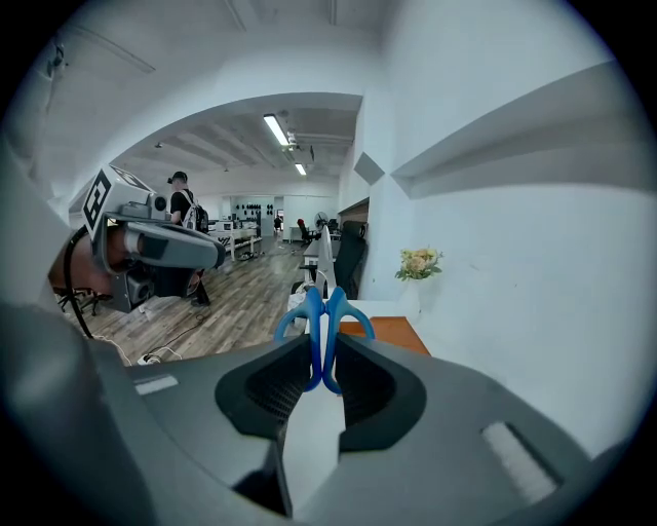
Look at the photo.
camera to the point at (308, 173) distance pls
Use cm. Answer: 427.6 centimeters
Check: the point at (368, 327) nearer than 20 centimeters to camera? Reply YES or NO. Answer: YES
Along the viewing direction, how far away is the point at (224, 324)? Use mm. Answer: 1530 millimeters
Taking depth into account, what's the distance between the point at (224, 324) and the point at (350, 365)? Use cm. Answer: 197.5 centimeters
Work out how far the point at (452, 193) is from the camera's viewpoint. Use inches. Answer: 21.9 inches
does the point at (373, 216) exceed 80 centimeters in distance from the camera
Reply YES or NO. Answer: YES
